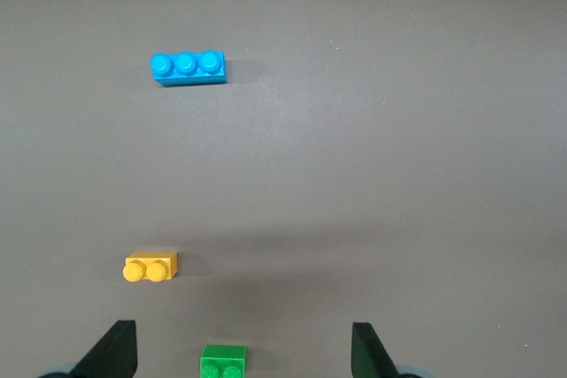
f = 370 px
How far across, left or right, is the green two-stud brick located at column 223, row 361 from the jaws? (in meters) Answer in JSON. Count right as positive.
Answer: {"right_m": -0.06}
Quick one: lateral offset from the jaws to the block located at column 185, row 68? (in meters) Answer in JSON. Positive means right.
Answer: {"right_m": -0.10}
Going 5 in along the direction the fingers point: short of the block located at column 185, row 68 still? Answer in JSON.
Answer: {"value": true}
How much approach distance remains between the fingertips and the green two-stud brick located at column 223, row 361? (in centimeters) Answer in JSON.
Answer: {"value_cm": 33}
